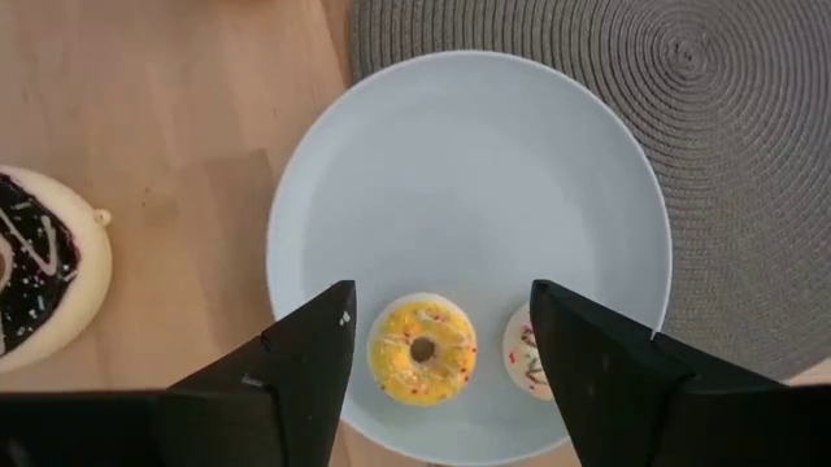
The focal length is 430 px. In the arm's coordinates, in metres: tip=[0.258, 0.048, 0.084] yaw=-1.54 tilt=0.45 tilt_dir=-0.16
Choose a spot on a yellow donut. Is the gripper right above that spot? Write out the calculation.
Yellow donut: pixel (422, 350)
Where the gripper would land: (418, 289)
Offset right in the picture: about 0.002 m
Offset up in the picture: about -0.029 m
Picture right, in the arm's axes = (cos(yaw), sin(yaw)) = (cos(-1.54), sin(-1.54)) = (0.031, -1.000)
Picture up, in the arm's axes = (-sin(yaw), cos(yaw)) = (1.000, 0.031)
Move = offset right * picture right + offset up * picture up = 0.002 * (0.031, -1.000) + (-0.029) * (1.000, 0.031) = (-0.029, -0.003) m
Target = tip + move = (0.258, 0.048) + (-0.029, -0.003) = (0.229, 0.045) m
Distance to move = sqrt((-0.029)^2 + (-0.003)^2) = 0.029 m
Lined up (within 0.02 m)? 0.029 >= 0.02, so no
